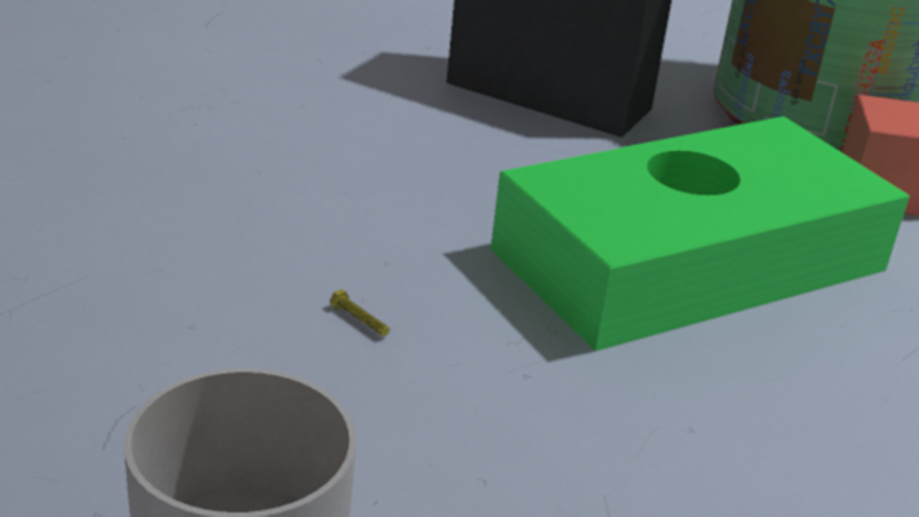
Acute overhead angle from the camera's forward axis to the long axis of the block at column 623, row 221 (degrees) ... 57°
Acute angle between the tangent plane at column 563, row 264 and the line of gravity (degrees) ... 0°
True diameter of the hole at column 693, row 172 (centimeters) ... 2.6 centimeters
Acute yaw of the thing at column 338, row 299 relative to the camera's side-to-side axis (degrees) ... 46°
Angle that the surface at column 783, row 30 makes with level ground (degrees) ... 90°
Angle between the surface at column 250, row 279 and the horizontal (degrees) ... 0°
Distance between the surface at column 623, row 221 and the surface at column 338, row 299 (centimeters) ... 7.5 centimeters
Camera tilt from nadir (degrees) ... 58°
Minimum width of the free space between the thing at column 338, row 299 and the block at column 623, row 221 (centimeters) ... 4.5 centimeters
